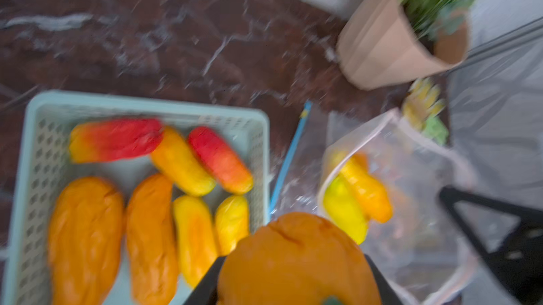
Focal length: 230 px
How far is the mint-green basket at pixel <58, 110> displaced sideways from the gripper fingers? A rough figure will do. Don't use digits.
Left: ten inches.
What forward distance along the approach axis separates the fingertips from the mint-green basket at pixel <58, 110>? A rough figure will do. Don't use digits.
Seven inches.
